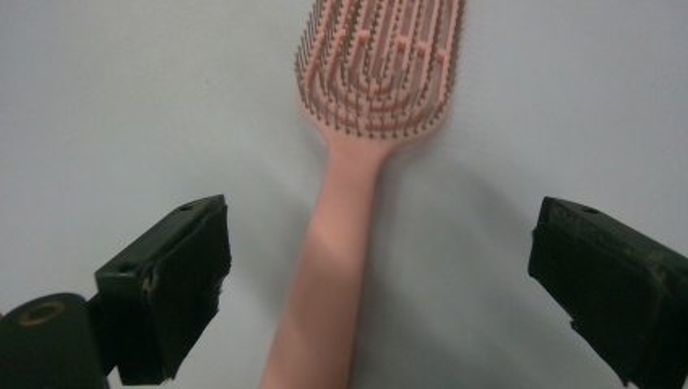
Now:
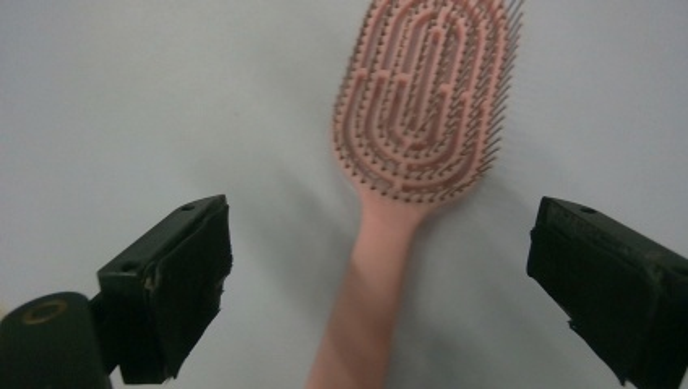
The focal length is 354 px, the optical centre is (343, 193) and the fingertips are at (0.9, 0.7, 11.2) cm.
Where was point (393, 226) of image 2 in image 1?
[359, 160]
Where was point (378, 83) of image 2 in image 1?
[340, 41]
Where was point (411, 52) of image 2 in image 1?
[369, 10]
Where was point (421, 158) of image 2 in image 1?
[383, 100]
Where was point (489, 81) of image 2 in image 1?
[446, 32]
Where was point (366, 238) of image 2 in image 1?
[332, 174]
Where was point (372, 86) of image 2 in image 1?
[334, 44]
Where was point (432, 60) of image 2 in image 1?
[389, 17]
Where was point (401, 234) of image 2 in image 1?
[367, 168]
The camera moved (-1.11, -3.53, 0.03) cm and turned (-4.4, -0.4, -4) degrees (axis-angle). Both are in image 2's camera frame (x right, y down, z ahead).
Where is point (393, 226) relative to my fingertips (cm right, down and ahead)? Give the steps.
In image 1: (359, 160)
Lens distortion: small
Without the rotation = (359, 160) rotated by (4.4, 0.4, 4) degrees = (365, 134)
Parallax in y = 134 - 226 = -92 px
Pixels from centre = 134 - 193 = -59 px
Depth = (focal length * move down - pixels from centre * move ahead) / parallax = (354 * (-3.53) - (-59) * 0.03) / (-92) = (-1249.62 - (-1.77)) / (-92) = -1247.85 / (-92) = 13.6 cm
Right of the camera = (x - centre x) * depth / focal length = (393 - 343) * 13.6 / 354 = 1.9 cm
Down from the camera = (y - centre y) * depth / focal length = (226 - 193) * 13.6 / 354 = 1.3 cm
From the fingertips = (right, down, depth) - fingertips = (1.9, 1.3, 13.6) - (0.9, 0.7, 11.2) = (1.0, 0.6, 2.4) cm
Between the fingers? no
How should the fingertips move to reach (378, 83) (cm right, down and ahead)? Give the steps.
In image 1: (340, 41)
Lens distortion: small
Without the rotation = (340, 41) rotated by (4.4, 0.4, 4) degrees = (354, 8)
Parallax in y = 8 - 83 = -75 px
Pixels from centre = 8 - 193 = -185 px
Depth = (focal length * move down - pixels from centre * move ahead) / parallax = (354 * (-3.53) - (-185) * 0.03) / (-75) = (-1249.62 - (-5.55)) / (-75) = -1244.07 / (-75) = 16.6 cm
Right of the camera = (x - centre x) * depth / focal length = (378 - 343) * 16.6 / 354 = 1.6 cm
Down from the camera = (y - centre y) * depth / focal length = (83 - 193) * 16.6 / 354 = -5.2 cm
From the fingertips = (right, down, depth) - fingertips = (1.6, -5.2, 16.6) - (0.9, 0.7, 11.2) = (0.7, -5.9, 5.4) cm
Between the fingers? no
